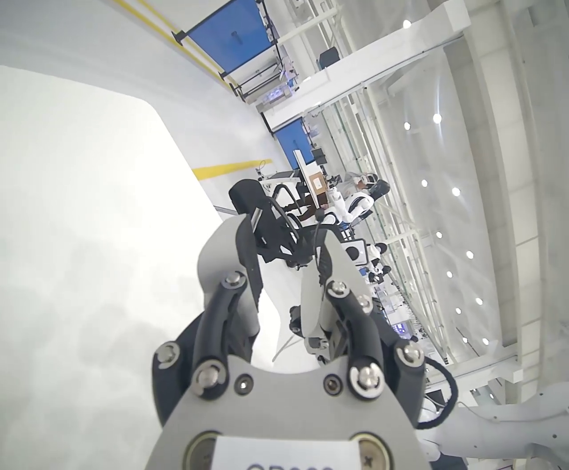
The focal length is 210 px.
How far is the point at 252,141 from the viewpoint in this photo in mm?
3826

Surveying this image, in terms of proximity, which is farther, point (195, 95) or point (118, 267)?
point (195, 95)

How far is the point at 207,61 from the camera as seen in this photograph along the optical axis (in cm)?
309.7

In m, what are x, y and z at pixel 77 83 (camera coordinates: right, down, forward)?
(-0.295, -0.210, 0.267)

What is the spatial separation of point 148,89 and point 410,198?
6.082 metres

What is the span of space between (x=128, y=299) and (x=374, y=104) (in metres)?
6.310

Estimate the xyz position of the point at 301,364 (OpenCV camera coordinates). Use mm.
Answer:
(133, 1430, 2311)

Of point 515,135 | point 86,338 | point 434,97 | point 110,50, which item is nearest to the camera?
point 86,338

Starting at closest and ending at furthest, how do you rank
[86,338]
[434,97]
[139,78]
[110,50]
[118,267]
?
[86,338]
[118,267]
[110,50]
[139,78]
[434,97]

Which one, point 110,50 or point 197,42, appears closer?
point 110,50

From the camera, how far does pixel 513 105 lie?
2761 mm

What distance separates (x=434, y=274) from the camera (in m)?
5.626

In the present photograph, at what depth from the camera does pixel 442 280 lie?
5.616 meters

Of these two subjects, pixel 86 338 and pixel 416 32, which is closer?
pixel 86 338

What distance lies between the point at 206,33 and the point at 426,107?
4.378m

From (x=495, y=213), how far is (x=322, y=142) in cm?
426.9

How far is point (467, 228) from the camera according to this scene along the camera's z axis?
4579mm

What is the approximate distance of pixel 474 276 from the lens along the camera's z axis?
15.918ft

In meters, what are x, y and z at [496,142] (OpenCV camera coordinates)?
(3.237, -1.454, 3.082)

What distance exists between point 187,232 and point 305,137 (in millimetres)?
5537

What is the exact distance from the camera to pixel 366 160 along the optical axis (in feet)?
19.444

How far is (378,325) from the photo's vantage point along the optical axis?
0.081m

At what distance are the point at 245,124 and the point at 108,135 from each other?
4070 millimetres
